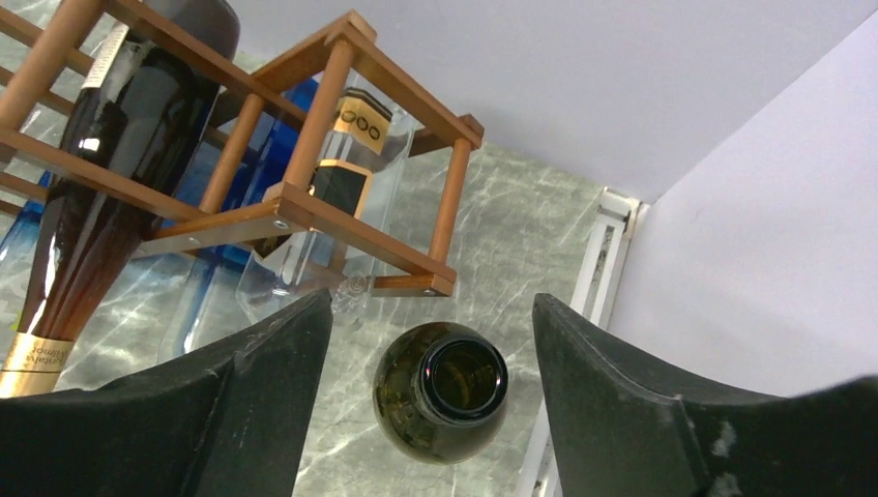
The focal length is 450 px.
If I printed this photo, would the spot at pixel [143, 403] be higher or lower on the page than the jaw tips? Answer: lower
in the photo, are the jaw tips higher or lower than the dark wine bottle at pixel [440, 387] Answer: higher
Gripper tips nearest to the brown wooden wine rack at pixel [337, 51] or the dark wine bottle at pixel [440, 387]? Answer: dark wine bottle
